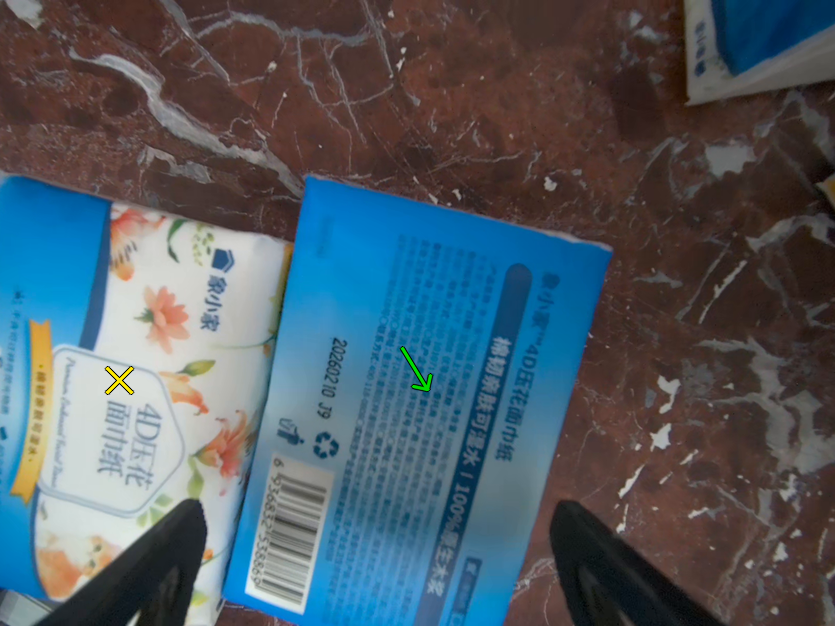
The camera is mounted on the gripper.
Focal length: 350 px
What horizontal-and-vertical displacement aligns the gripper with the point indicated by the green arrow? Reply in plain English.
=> 1.4 centimetres to the right and 2.6 centimetres up in the gripper's frame.
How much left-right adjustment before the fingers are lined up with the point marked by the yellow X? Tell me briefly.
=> Best guess: 7.5 centimetres to the left.
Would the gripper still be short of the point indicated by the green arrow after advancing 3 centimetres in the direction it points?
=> No.
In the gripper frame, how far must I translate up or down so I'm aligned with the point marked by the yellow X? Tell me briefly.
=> 2.6 centimetres up relative to the gripper axis.
